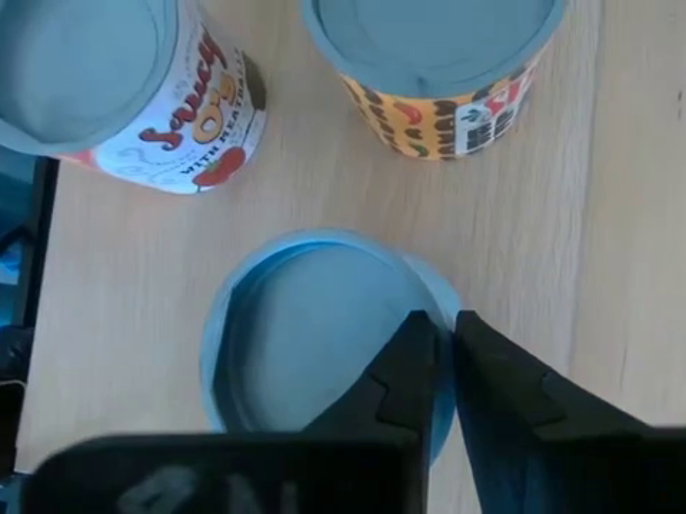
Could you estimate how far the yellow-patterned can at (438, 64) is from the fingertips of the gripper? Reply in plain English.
63 mm, roughly.
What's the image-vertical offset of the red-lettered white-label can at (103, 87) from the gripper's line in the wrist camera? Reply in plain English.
54 mm up.
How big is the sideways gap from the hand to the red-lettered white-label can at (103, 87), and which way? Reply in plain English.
89 mm to the left, roughly.
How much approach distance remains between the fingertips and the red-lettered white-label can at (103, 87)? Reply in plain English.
Around 32 mm forward.
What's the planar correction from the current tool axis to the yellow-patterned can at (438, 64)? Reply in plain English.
Shift 2 mm to the left and 59 mm up.
